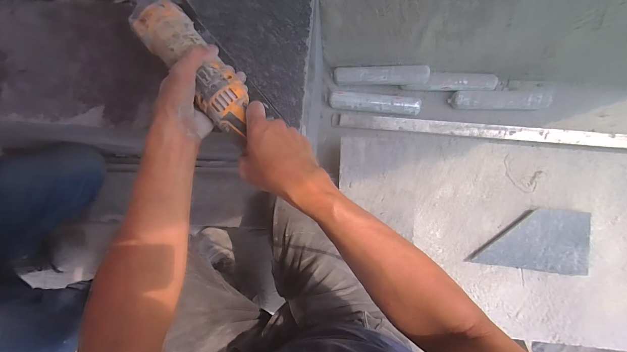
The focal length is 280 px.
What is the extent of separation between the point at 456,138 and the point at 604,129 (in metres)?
0.444

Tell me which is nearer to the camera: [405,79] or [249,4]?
[249,4]

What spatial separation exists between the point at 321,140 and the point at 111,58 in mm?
536

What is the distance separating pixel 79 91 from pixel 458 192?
92.1 centimetres

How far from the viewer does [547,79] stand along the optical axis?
2.642 ft

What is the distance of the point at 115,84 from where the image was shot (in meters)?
0.467

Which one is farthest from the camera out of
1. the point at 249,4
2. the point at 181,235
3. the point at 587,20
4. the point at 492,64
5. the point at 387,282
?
the point at 492,64

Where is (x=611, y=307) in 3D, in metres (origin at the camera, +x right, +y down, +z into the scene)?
(0.841, 0.373, 0.791)

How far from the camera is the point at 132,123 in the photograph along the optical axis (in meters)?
0.460

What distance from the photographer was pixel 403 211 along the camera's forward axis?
0.735m

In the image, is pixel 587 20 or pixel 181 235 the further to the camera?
pixel 587 20

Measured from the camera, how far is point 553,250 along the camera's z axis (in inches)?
30.90

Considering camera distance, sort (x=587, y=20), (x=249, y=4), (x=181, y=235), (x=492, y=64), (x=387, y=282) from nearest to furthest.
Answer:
(x=387, y=282), (x=181, y=235), (x=249, y=4), (x=587, y=20), (x=492, y=64)

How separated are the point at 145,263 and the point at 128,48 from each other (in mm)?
388

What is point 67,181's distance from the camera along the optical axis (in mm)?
657

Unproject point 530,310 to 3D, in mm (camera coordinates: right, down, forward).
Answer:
(627, 390, 809)

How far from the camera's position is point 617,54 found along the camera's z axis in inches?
27.97

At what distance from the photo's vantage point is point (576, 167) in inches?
32.35

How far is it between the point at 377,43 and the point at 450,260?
642 mm

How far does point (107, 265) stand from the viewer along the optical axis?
0.285m

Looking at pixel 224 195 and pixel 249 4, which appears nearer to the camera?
pixel 249 4

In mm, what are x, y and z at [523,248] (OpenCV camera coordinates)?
(596, 206, 795)

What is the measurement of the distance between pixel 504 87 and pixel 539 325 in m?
0.702
